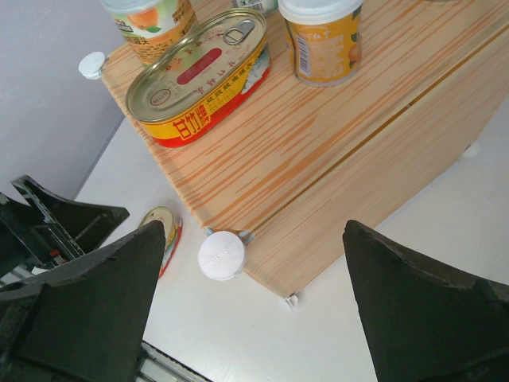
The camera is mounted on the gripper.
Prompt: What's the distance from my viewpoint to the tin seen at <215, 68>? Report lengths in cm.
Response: About 26.9 cm from the camera.

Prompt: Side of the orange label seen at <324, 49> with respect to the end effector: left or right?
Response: Should be right.

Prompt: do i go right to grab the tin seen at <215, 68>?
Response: No.

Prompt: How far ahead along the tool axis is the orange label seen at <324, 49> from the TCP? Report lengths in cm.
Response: Something like 15.9 cm.

